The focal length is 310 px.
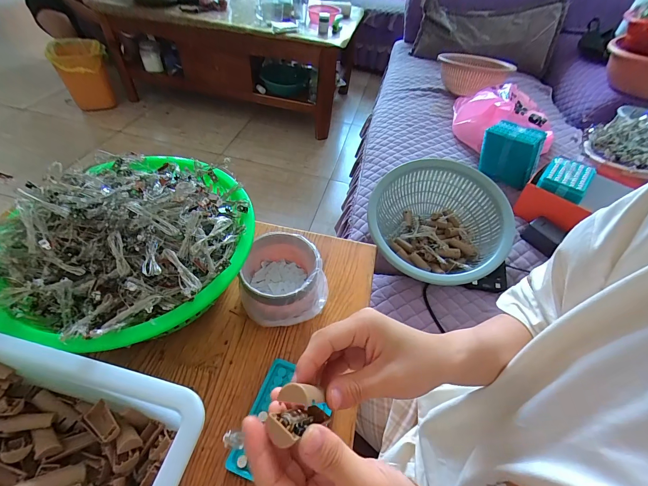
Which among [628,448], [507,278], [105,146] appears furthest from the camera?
[105,146]

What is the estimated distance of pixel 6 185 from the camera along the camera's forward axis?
1.284 metres

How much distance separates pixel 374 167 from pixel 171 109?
4.953 feet

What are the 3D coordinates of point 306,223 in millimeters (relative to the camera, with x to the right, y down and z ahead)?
(-78, -86, 1334)

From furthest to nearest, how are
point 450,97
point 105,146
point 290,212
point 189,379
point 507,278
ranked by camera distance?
point 105,146, point 290,212, point 450,97, point 507,278, point 189,379

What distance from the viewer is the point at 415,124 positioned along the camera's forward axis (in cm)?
102.0

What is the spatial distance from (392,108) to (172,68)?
1371mm

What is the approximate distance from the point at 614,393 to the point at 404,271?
1.267ft

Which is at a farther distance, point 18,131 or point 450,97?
point 18,131

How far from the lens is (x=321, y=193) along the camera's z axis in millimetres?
1466

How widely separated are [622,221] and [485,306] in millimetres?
425

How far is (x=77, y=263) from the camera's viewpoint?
0.369 metres

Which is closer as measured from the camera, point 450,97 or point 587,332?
point 587,332

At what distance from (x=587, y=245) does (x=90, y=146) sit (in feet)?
6.460

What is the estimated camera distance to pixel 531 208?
0.744m

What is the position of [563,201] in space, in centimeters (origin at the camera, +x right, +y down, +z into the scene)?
(53.5, -9.3, 68.3)

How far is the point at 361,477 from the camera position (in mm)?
167

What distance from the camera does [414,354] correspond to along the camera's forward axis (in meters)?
0.217

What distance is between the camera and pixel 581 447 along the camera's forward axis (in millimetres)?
211

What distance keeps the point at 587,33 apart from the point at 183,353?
1863 mm

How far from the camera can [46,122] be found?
144.9cm

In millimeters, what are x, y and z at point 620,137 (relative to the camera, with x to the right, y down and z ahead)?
(761, -269, 785)
